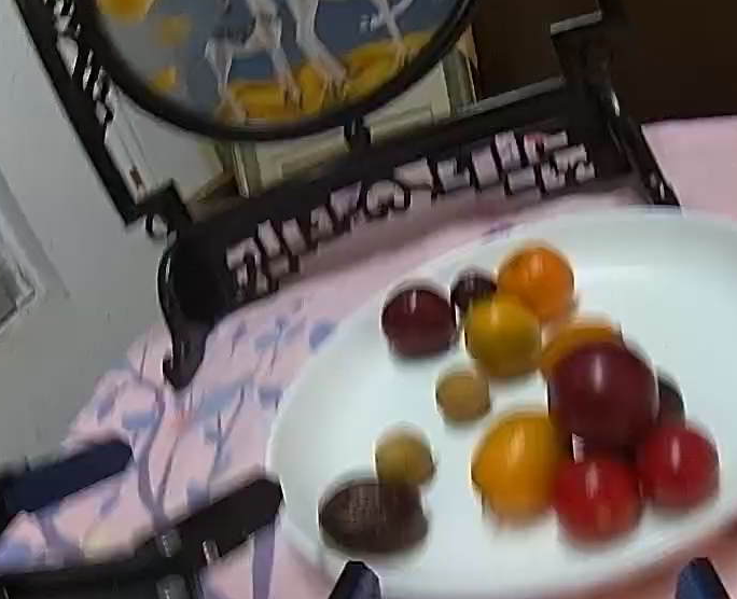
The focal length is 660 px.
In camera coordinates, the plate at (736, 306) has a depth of 27.4 centimeters.
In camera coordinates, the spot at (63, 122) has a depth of 128.6 centimeters.
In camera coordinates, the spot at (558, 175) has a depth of 47.1 centimeters.
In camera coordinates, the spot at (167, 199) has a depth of 51.6 centimeters.
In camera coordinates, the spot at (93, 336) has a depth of 135.4 centimeters.
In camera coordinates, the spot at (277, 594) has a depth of 26.8 centimeters.
